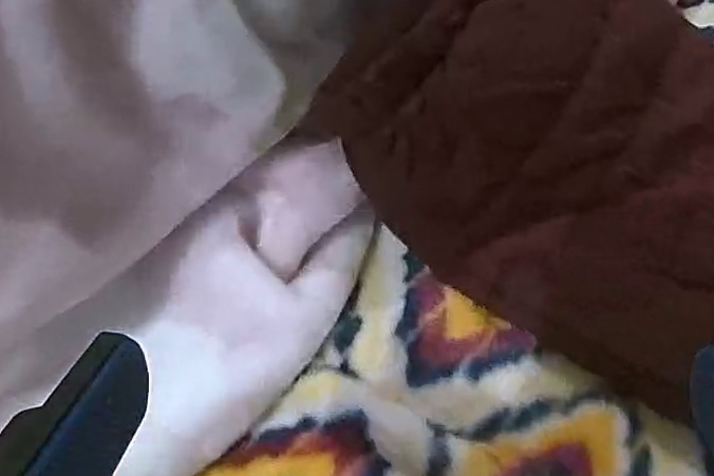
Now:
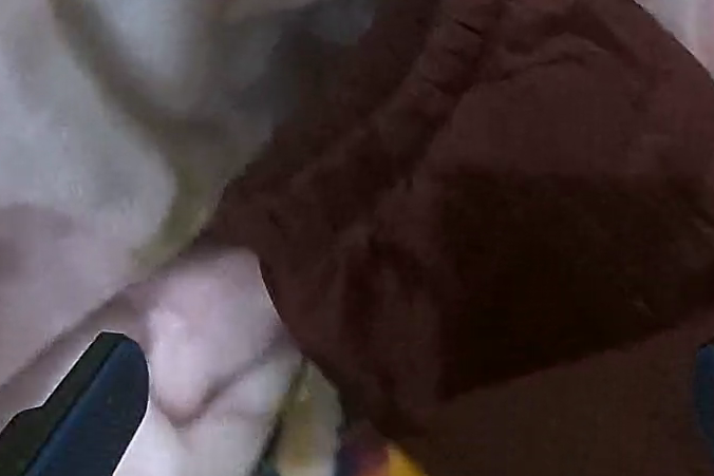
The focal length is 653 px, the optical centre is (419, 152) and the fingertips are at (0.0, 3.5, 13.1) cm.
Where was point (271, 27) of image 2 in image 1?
out of view
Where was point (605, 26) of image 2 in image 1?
out of view
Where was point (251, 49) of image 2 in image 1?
out of view
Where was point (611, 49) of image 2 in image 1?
out of view
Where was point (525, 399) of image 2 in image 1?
[544, 240]
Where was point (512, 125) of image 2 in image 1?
[510, 27]
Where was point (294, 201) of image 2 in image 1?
[366, 85]
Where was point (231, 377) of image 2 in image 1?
[323, 237]
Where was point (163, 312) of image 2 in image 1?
[268, 192]
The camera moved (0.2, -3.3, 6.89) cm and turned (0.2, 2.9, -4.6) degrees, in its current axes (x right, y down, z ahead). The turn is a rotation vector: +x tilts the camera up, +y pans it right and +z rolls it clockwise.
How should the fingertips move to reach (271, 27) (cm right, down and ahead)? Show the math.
Same point in image 1: out of view, so can't triangulate
Depth: about 14.0 cm
Right of the camera: about -3.3 cm
Down from the camera: about -2.8 cm
From the fingertips = (right, down, depth) - fingertips = (-3.3, -2.8, 14.0) - (0.0, 3.5, 13.1) = (-3.3, -6.3, 0.9) cm
Between the fingers? no
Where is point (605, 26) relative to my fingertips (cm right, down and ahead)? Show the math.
Same point in image 1: out of view, so can't triangulate
Depth: about 15.5 cm
Right of the camera: about 4.6 cm
Down from the camera: about -3.1 cm
From the fingertips = (right, down, depth) - fingertips = (4.6, -3.1, 15.5) - (0.0, 3.5, 13.1) = (4.6, -6.6, 2.4) cm
Between the fingers? no
